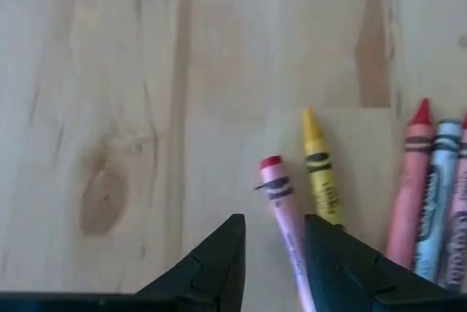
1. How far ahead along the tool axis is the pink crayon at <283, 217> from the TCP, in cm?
0.9 centimetres
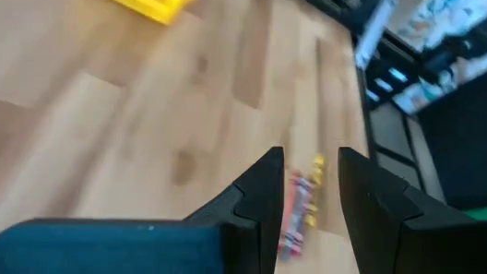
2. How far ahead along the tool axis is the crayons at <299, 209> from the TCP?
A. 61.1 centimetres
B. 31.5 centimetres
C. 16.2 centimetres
C.
